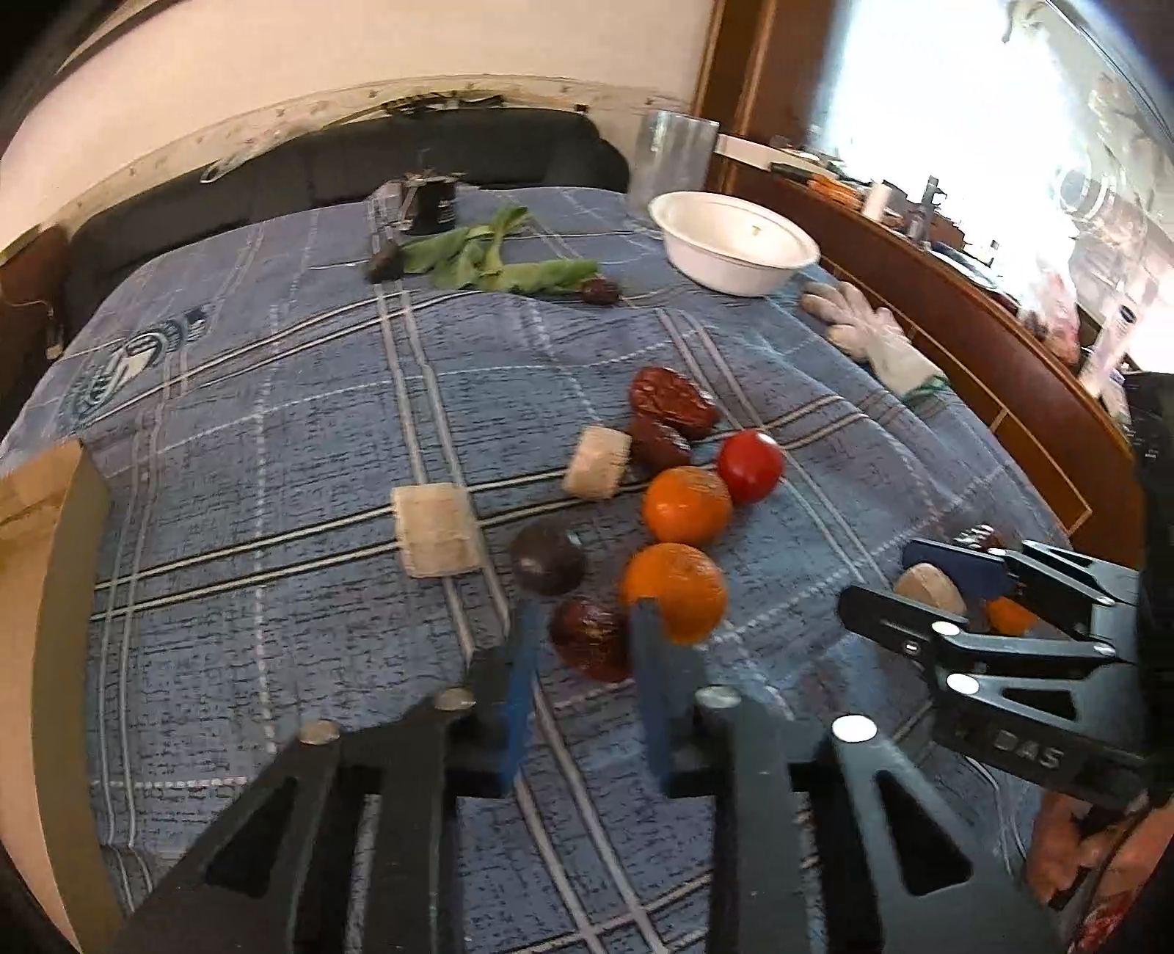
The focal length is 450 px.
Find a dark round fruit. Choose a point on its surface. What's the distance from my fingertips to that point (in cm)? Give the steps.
Where the fingertips would meet: at (583, 611), depth ≈ 13.1 cm
Dark round fruit: at (547, 558), depth ≈ 14.0 cm
Ahead = object depth - fingertip depth = 14.0 - 13.1 = 0.9 cm
Right of the fingertips ≈ -1.1 cm
Down from the fingertips ≈ -1.4 cm
Total distance = sqrt(ahead^2 + right^2 + down^2) = sqrt(0.9^2 + (-1.1)^2 + (-1.4)^2) = 2.0 cm
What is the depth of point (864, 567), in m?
0.173
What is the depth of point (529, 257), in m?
0.343
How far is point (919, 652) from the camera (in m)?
0.107
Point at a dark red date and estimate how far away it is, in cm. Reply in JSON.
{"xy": [591, 637], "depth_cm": 12.0}
